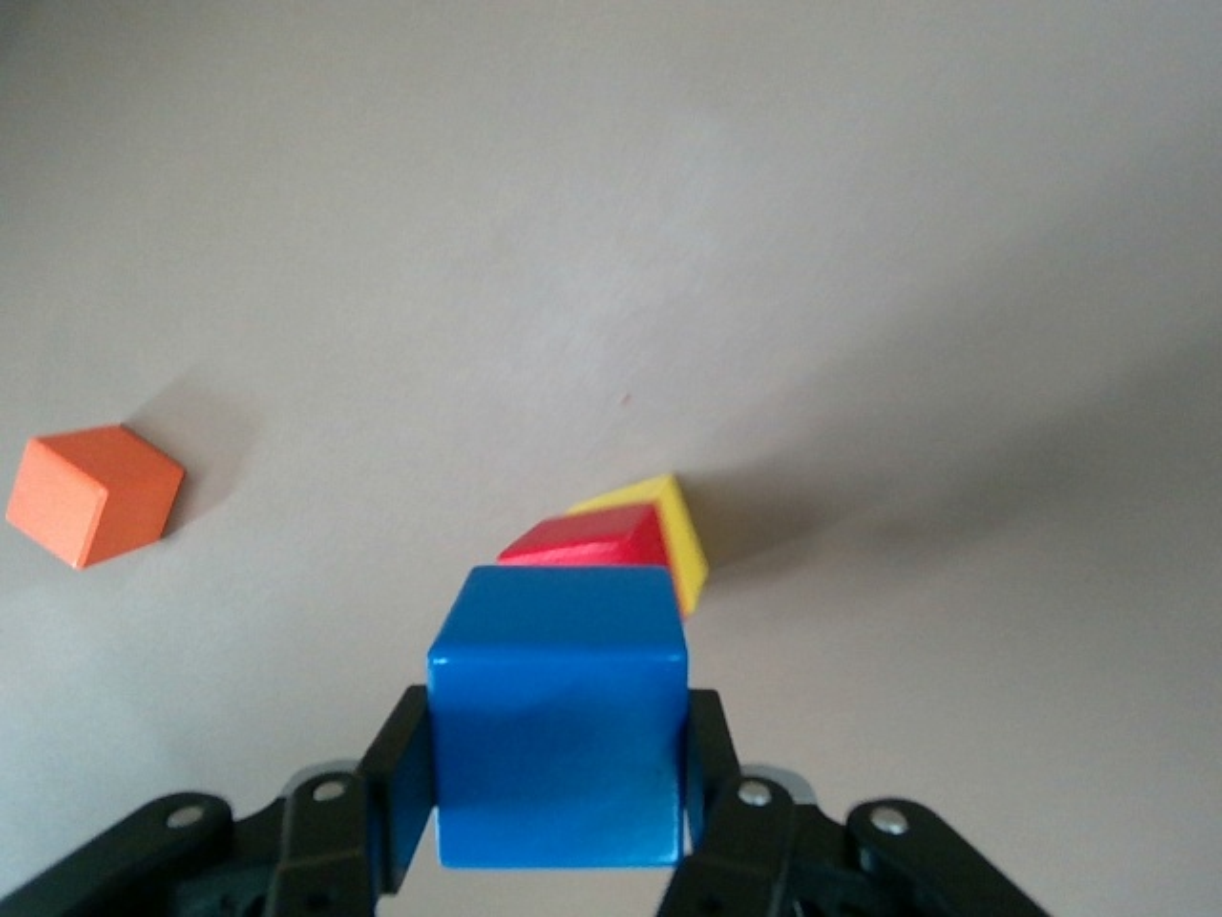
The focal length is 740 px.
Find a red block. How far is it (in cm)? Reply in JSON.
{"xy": [621, 535], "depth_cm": 23.6}
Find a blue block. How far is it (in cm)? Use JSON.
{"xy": [558, 663], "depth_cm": 14.4}
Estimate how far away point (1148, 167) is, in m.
0.265
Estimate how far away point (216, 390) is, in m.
0.377
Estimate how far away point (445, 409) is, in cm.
34.8
